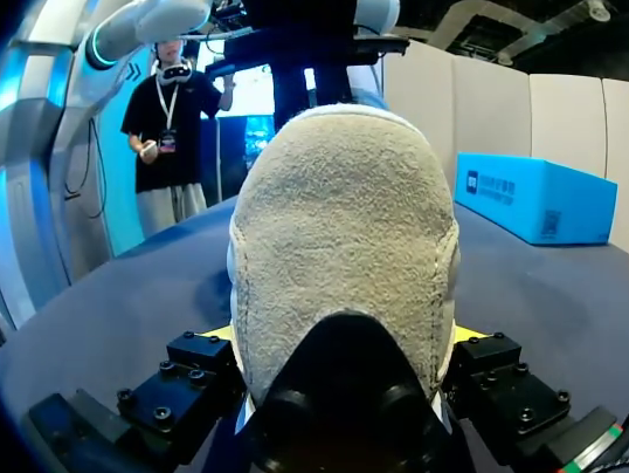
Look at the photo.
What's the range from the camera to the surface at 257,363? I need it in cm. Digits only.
6.7
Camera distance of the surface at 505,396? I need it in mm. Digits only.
40
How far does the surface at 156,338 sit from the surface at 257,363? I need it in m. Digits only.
0.133
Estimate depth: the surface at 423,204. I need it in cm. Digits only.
6.7
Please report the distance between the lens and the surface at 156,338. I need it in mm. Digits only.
145
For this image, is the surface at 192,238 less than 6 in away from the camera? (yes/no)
no
